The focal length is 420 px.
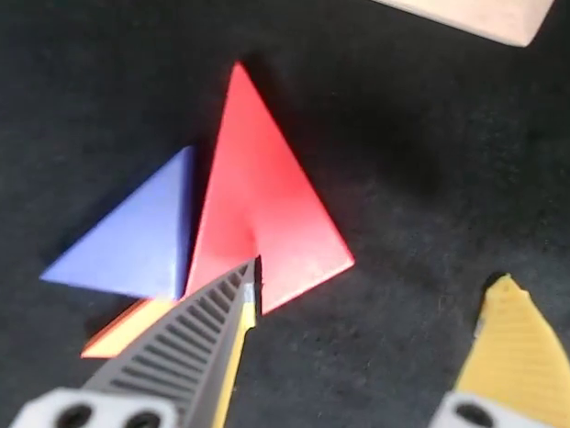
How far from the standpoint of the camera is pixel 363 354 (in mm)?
173

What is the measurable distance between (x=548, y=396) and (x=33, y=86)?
5.93 inches

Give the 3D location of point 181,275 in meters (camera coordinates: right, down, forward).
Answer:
(-0.036, 0.022, 0.146)

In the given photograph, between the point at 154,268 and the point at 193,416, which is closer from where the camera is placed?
the point at 193,416

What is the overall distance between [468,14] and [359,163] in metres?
0.051

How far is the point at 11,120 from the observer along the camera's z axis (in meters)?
0.127

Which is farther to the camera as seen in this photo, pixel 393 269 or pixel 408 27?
pixel 393 269

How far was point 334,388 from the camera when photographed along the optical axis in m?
0.182

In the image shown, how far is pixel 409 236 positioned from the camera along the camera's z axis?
149 mm

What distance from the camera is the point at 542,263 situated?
155mm

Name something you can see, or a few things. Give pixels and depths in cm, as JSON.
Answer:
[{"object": "red triangle", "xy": [260, 204], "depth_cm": 13.4}]

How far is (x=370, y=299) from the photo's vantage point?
16.1 cm

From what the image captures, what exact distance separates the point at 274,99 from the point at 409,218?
62 millimetres

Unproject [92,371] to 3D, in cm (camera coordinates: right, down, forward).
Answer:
(-8.1, 6.6, 17.5)

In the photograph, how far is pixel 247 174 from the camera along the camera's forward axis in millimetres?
130

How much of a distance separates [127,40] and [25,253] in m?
0.086

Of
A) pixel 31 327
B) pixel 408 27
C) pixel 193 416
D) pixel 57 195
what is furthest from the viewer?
pixel 31 327

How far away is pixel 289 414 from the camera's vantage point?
18.9 centimetres
